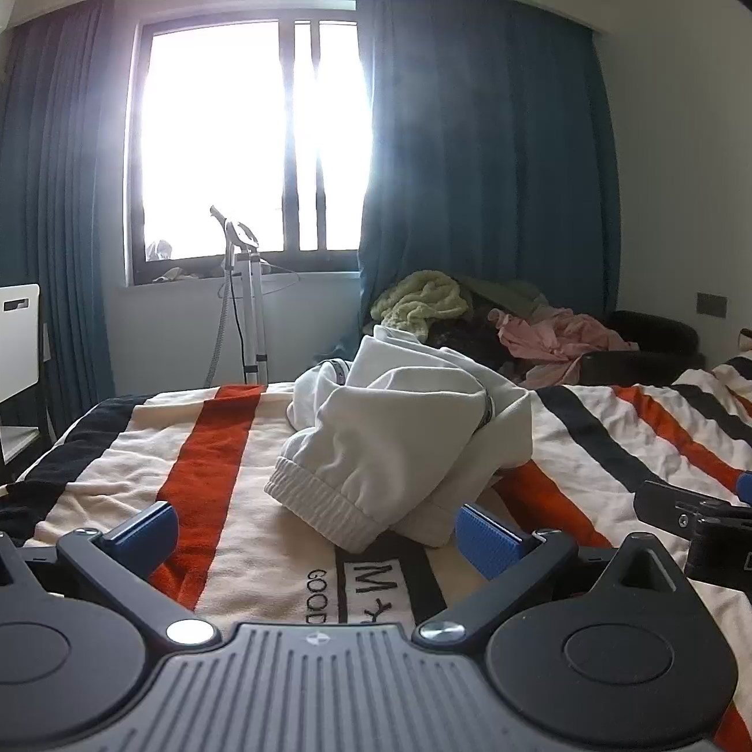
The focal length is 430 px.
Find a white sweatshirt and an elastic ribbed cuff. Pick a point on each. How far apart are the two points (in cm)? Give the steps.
White sweatshirt: pixel (399, 439), depth ≈ 38.6 cm
Elastic ribbed cuff: pixel (292, 486), depth ≈ 42.2 cm
Offset in the image plane ≈ 11.0 cm
Depth offset = 42.2 − 38.6 = 3.6 cm
Straight-line distance = √(offset in the image plane² + depth offset²) = √(11.0² + 3.6²) = 11.6 cm
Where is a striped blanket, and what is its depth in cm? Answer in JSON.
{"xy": [203, 450], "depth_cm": 58.8}
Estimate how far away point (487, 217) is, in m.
1.648
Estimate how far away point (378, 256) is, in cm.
166.3
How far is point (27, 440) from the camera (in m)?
1.331
